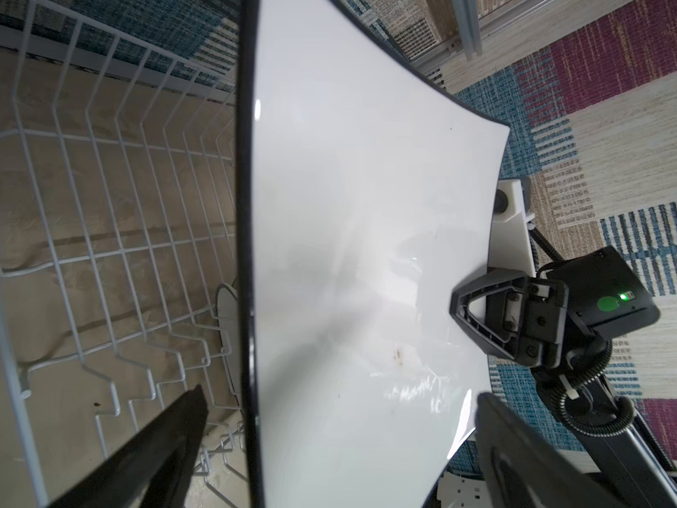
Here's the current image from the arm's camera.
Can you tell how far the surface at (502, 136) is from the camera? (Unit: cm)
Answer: 20.0 centimeters
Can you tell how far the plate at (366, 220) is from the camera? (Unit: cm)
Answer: 10.8 centimeters
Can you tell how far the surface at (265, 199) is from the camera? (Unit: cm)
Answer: 6.8 centimeters
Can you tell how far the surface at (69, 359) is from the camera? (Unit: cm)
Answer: 25.2 centimeters
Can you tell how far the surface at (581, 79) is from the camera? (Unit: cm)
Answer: 52.9 centimeters
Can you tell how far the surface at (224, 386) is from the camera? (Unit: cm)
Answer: 37.4 centimeters
